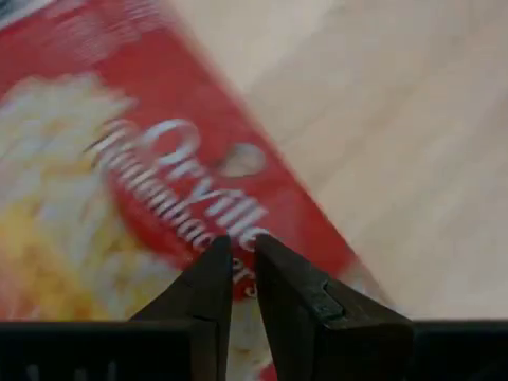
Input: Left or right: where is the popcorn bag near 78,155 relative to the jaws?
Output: Confirmed: left.
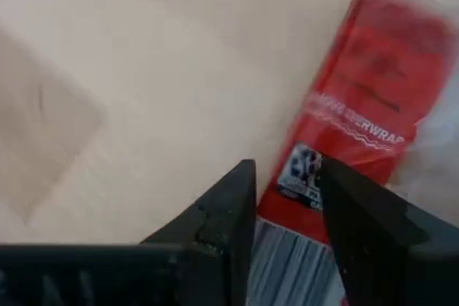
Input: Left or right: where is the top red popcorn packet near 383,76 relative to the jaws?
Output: Confirmed: right.
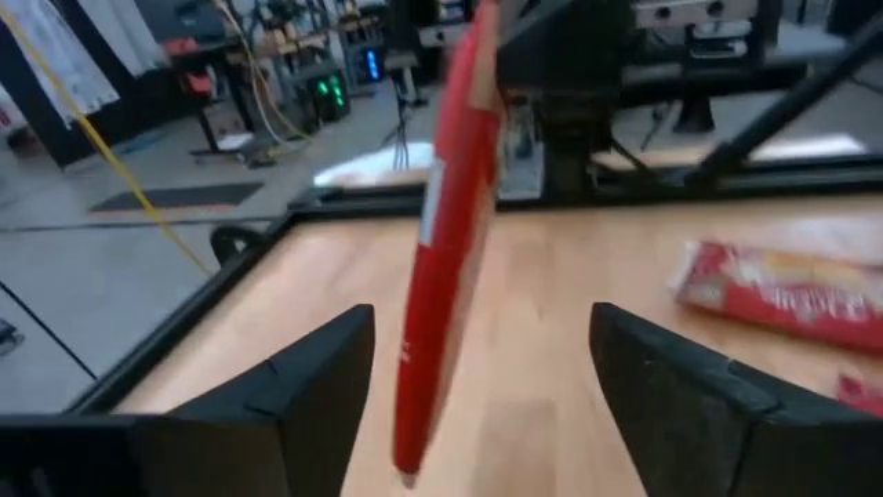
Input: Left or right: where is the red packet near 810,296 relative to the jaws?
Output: Confirmed: right.
